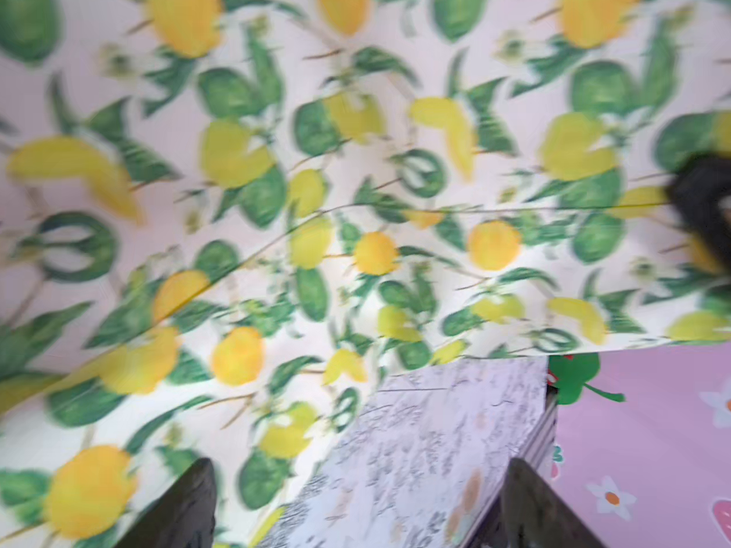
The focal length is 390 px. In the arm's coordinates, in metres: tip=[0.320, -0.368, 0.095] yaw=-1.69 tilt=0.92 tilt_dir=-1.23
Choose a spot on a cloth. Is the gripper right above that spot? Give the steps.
Cloth: pixel (364, 132)
Where the gripper would land: (207, 395)
Error right in the image: about 0.065 m
Error up in the image: about 0.092 m
Image right, in the arm's axes = (cos(yaw), sin(yaw)) = (cos(-1.69), sin(-1.69)) = (-0.119, -0.993)
Image up, in the arm's axes = (-sin(yaw), cos(yaw)) = (0.993, -0.119)
Move = error right * image right + error up * image up = 0.065 * (-0.119, -0.993) + 0.092 * (0.993, -0.119) = (0.084, -0.075) m
Target = tip + move = (0.320, -0.368) + (0.084, -0.075) = (0.404, -0.443) m
Distance to move = sqrt(0.084^2 + (-0.075)^2) = 0.113 m
Lined up (within 0.02 m)? 0.113 >= 0.02, so no
